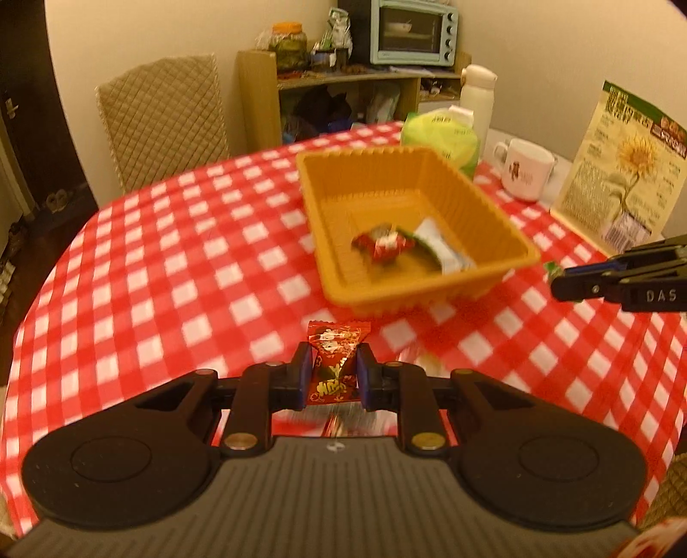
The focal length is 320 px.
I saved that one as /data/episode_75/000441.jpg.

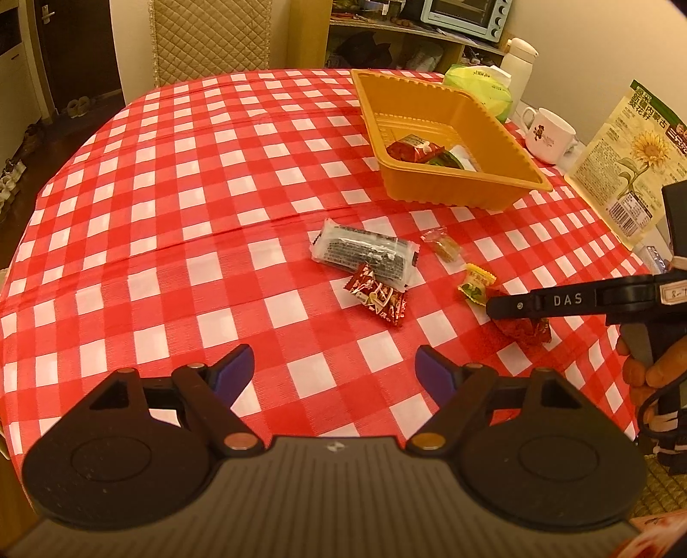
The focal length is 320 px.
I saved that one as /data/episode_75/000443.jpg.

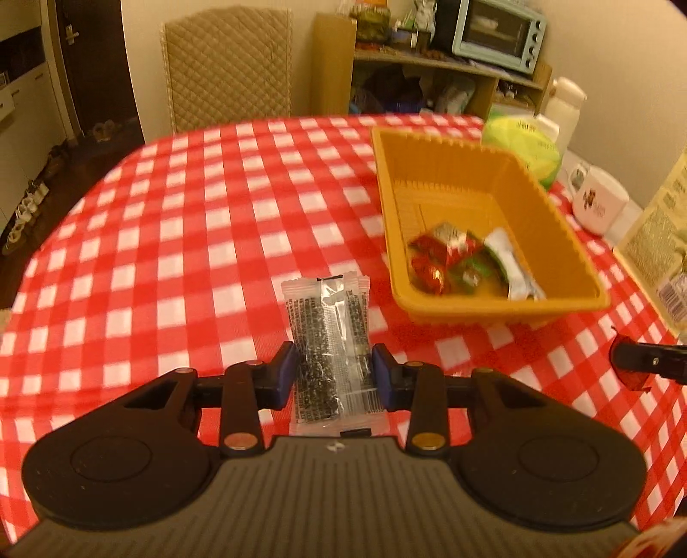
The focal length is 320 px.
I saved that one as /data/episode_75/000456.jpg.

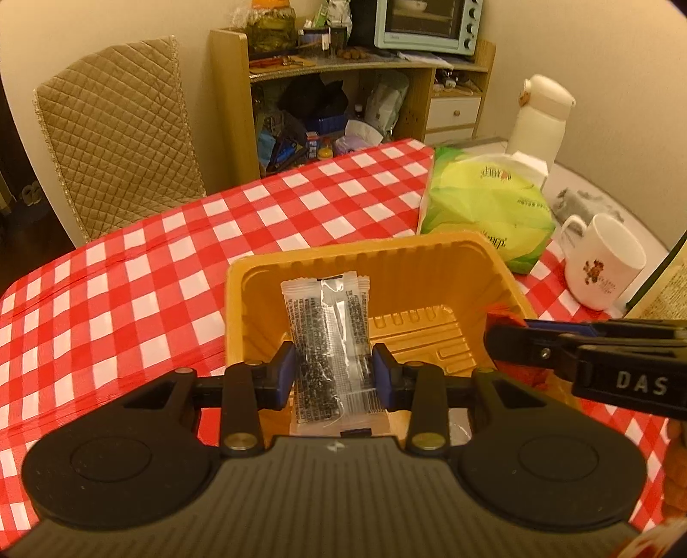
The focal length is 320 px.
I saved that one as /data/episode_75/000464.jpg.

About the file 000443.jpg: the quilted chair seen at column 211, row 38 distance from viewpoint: 83.3cm
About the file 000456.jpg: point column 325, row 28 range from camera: 88.1cm
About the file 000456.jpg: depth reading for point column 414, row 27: 97.9cm
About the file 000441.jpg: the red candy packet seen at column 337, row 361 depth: 14.4cm
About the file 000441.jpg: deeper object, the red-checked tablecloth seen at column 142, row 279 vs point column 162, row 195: point column 162, row 195
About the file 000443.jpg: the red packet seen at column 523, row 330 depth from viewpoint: 23.9cm
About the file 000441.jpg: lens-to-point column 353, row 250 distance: 37.7cm
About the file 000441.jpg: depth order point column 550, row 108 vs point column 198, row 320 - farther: point column 550, row 108
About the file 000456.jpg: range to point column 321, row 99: 108.6cm
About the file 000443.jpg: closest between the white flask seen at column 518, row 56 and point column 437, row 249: point column 437, row 249
